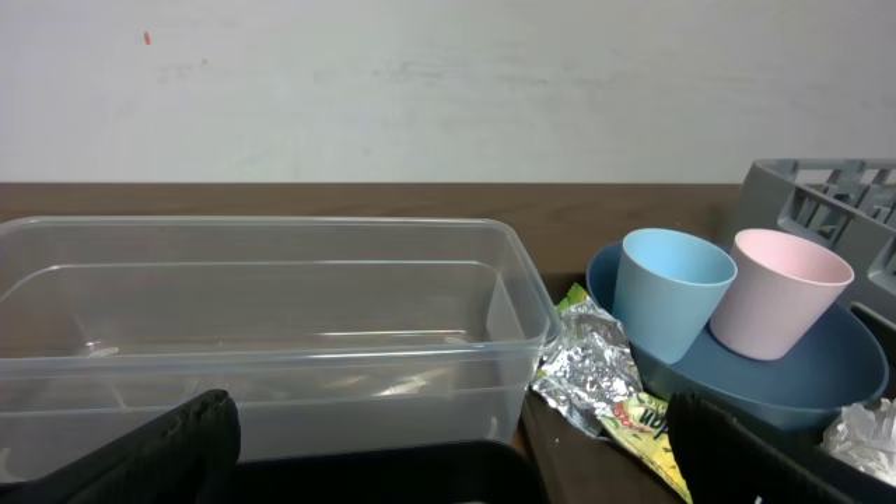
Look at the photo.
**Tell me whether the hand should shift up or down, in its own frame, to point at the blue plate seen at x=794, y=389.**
down

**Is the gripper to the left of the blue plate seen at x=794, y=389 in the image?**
yes

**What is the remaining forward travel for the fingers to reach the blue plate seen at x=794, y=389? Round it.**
7 in

